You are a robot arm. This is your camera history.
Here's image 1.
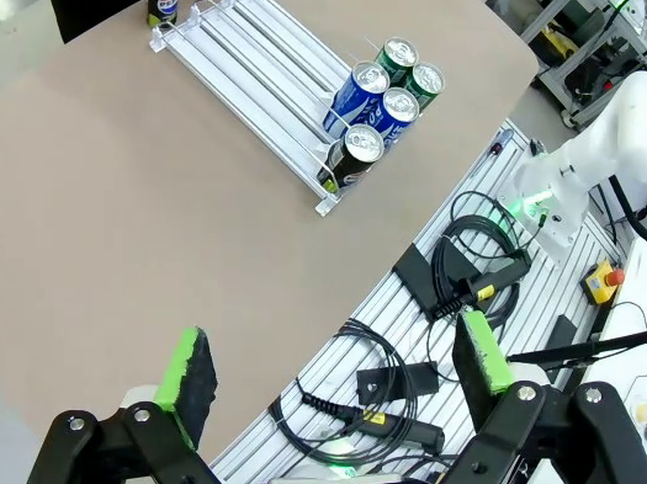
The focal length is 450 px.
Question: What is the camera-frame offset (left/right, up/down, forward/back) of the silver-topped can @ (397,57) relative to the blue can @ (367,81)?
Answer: 4.7 centimetres right, 4.4 centimetres up and 2.9 centimetres forward

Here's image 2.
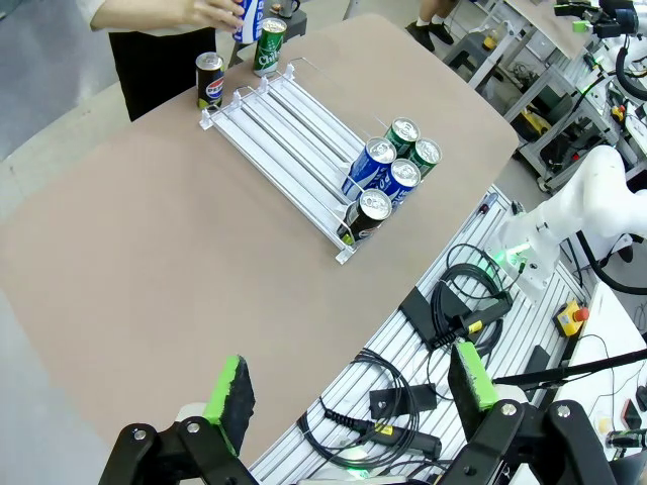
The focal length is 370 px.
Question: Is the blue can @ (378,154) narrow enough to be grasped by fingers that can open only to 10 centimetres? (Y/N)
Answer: Y

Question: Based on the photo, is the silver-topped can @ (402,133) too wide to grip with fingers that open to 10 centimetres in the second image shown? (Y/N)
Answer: N

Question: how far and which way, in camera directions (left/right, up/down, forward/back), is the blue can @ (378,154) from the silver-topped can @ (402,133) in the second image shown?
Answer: 4.7 centimetres left, 4.4 centimetres down and 2.9 centimetres back

